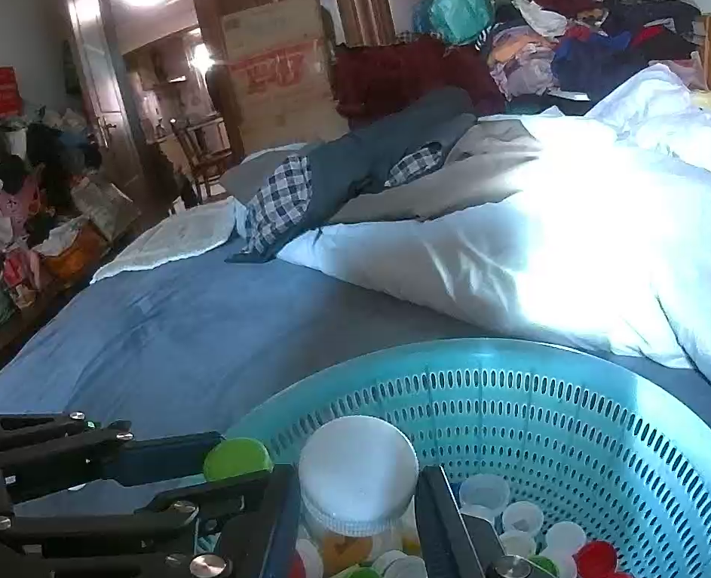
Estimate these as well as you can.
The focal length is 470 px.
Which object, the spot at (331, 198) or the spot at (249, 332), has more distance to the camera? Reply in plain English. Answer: The spot at (331, 198), by depth.
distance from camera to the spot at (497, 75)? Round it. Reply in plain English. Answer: 164 cm, roughly.
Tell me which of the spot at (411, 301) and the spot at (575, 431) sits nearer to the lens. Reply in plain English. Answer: It looks like the spot at (575, 431) is nearer.
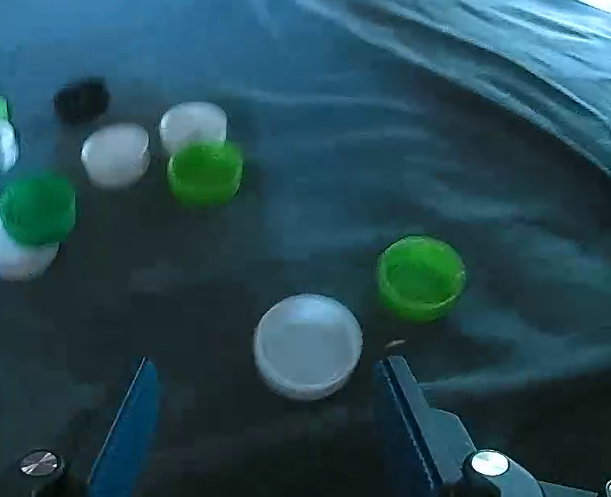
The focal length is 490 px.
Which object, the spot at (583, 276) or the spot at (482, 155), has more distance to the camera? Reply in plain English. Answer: The spot at (482, 155), by depth.
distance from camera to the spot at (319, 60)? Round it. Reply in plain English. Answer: 27 cm, roughly.
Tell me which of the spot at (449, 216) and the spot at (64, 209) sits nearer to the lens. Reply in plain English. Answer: It looks like the spot at (64, 209) is nearer.
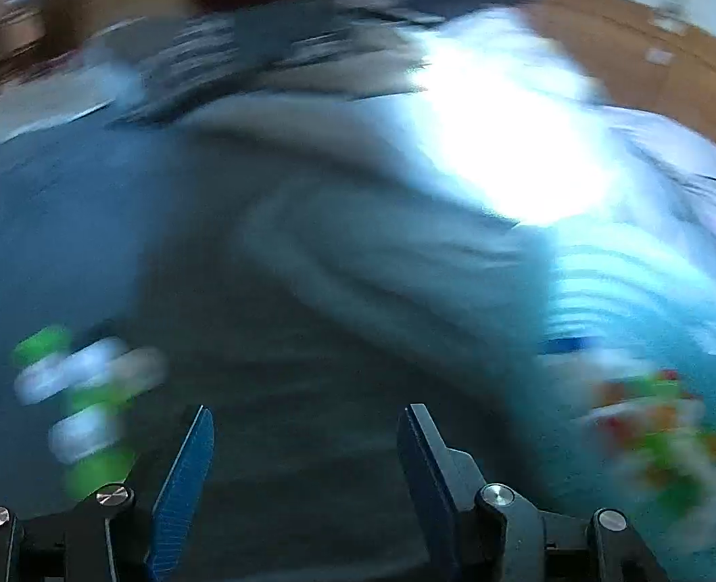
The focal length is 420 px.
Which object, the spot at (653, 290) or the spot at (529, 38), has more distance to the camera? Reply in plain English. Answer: The spot at (529, 38), by depth.
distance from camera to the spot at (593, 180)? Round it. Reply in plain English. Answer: 53 cm, roughly.
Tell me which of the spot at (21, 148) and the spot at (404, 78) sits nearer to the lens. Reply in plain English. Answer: It looks like the spot at (21, 148) is nearer.
